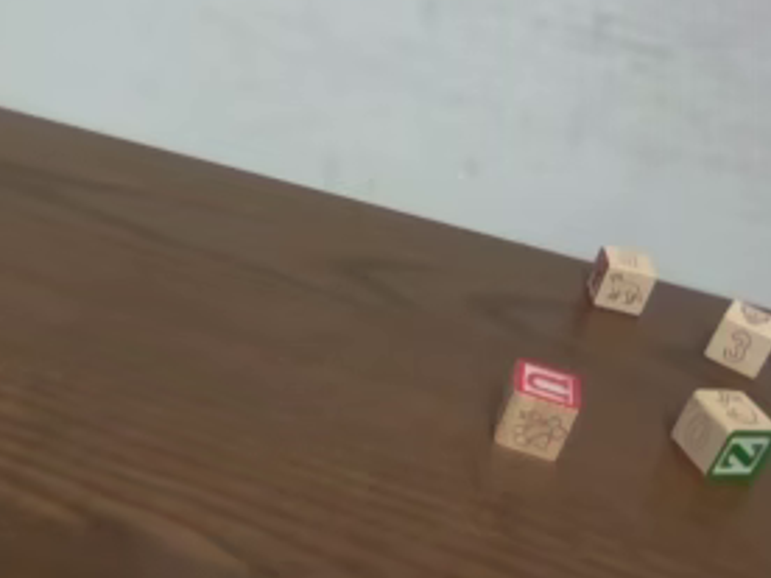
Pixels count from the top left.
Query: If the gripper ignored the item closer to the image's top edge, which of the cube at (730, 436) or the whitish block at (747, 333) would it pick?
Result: The cube.
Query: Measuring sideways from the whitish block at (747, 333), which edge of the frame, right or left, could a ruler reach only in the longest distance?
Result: Left.
